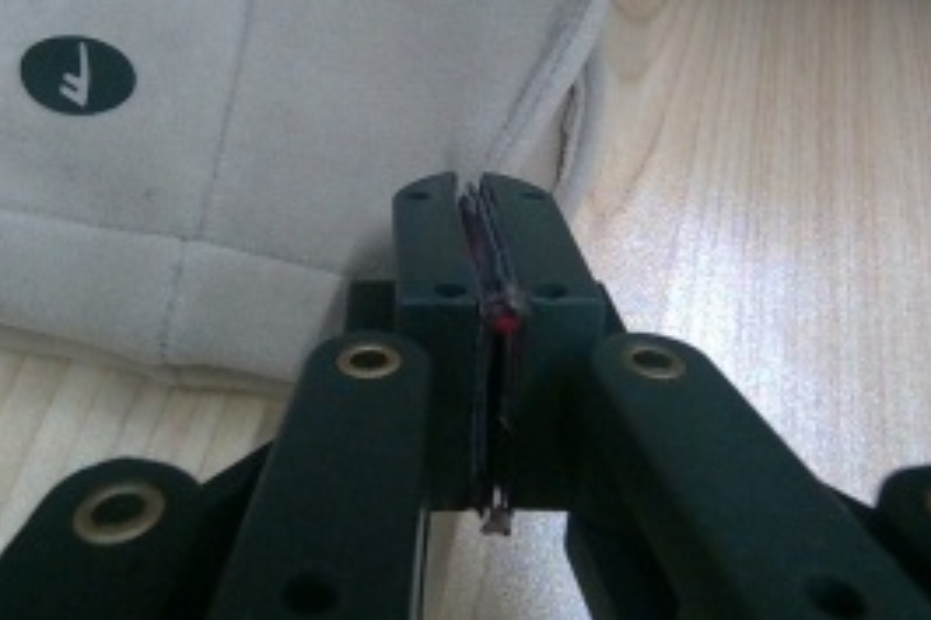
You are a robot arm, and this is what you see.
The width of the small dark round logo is 1.7 centimeters.
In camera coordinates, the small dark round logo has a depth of 11.6 centimeters.
